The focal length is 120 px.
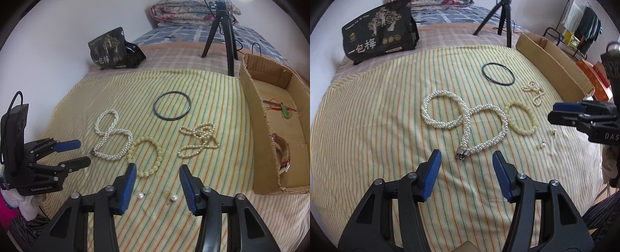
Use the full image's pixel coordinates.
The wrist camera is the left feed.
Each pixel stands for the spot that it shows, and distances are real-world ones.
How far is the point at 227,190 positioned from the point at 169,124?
0.435 feet

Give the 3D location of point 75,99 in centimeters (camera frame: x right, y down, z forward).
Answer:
(-28.8, -12.4, 34.1)

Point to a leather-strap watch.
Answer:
(282,153)

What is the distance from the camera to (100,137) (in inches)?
8.69

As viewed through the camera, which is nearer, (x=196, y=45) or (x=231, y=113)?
(x=231, y=113)

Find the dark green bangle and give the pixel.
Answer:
[172,105]

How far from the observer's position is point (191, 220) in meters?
0.116

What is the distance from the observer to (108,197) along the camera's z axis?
0.066 metres

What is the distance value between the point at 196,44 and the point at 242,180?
464 millimetres

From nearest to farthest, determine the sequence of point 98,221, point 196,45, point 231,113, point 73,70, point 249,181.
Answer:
point 98,221
point 249,181
point 231,113
point 196,45
point 73,70

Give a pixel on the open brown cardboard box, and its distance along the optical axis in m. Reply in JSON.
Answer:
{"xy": [251, 108], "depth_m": 0.142}

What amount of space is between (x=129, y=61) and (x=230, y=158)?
1.195ft

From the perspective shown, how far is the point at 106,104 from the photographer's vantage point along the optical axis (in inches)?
10.54

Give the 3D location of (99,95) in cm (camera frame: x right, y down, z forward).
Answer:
(-16.0, -11.1, 30.0)

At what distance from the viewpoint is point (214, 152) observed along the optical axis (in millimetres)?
150

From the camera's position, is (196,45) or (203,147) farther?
(196,45)

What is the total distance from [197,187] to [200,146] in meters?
0.089

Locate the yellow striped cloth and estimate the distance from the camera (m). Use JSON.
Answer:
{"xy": [193, 81], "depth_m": 0.225}

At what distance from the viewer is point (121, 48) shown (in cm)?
27.6

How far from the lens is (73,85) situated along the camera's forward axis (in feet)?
1.385

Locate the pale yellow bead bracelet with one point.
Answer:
[145, 154]

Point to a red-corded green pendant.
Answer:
(286, 112)

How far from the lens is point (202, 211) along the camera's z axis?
6.0 centimetres
